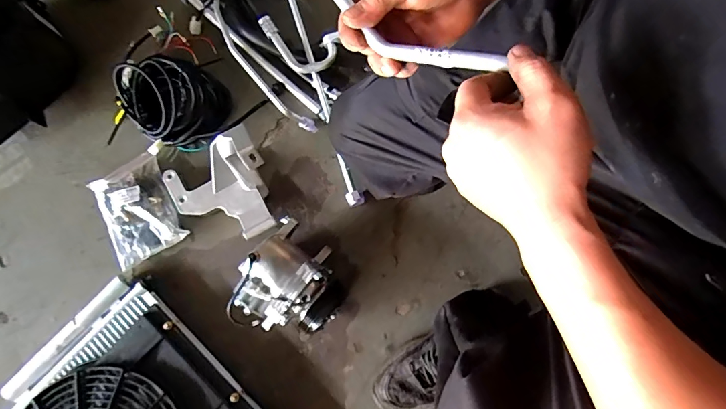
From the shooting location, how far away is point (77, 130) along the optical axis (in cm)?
83.1

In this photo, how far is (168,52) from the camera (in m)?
0.771

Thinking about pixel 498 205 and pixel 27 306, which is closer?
pixel 498 205

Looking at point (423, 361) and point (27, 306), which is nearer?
point (423, 361)

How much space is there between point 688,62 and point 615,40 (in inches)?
3.64

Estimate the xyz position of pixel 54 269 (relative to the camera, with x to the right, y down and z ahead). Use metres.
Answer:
(-0.552, 0.116, 0.779)

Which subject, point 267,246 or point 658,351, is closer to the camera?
point 658,351

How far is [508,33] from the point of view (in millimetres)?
475

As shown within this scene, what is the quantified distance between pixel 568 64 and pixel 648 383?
0.308 m

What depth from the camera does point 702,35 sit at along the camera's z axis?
0.248m

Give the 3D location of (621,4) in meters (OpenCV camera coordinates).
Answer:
(0.212, -0.163, 0.334)

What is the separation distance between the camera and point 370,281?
73.2 cm

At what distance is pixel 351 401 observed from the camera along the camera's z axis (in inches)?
27.65

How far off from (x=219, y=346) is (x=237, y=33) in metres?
0.556

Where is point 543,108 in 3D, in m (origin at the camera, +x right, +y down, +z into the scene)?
(0.104, -0.055, 0.238)

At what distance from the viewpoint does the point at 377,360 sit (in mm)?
711

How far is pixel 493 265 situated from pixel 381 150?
0.301 meters

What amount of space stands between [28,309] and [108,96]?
414 millimetres

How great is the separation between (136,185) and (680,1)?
782 mm

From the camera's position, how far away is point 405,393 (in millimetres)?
653

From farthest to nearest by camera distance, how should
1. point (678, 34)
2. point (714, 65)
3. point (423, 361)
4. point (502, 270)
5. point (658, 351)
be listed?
point (502, 270) → point (423, 361) → point (678, 34) → point (714, 65) → point (658, 351)

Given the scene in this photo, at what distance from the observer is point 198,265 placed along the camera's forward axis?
0.756 meters

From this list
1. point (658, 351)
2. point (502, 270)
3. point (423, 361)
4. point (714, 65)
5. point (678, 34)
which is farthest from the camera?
point (502, 270)
